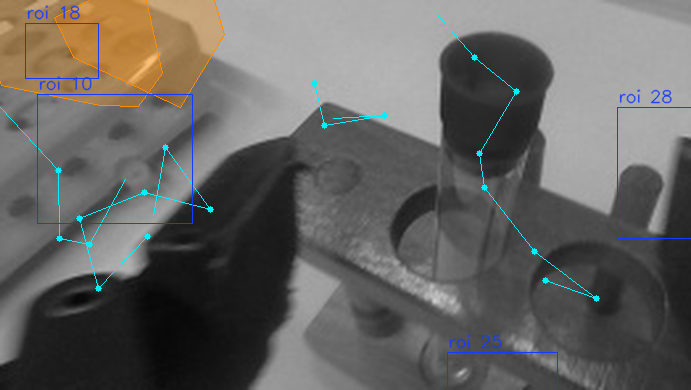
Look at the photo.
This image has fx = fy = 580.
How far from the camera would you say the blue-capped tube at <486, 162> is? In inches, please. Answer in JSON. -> {"estimate_in": 3.3}
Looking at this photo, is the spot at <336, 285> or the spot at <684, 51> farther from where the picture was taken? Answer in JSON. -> {"estimate": "spot at <684, 51>"}
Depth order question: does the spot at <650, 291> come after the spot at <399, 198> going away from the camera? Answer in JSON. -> {"estimate": false}
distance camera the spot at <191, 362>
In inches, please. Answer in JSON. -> {"estimate_in": 2.8}
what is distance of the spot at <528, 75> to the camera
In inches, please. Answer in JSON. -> {"estimate_in": 3.1}
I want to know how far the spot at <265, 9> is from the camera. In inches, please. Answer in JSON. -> {"estimate_in": 12.6}
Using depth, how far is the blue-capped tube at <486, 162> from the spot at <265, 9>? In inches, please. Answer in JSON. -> {"estimate_in": 10.4}
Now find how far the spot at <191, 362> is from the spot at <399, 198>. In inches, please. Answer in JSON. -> {"estimate_in": 2.2}
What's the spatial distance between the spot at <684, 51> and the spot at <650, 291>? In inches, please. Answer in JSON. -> {"estimate_in": 8.0}
